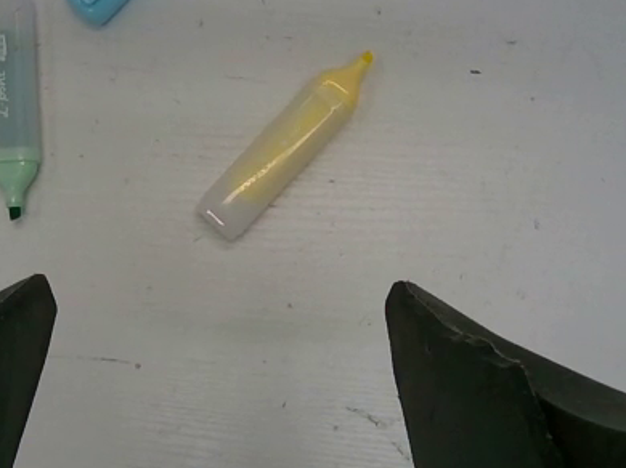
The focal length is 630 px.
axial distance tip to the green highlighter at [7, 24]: 16.5cm.
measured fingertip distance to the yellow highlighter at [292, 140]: 13.6cm.
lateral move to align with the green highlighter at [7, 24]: 10.1cm left.
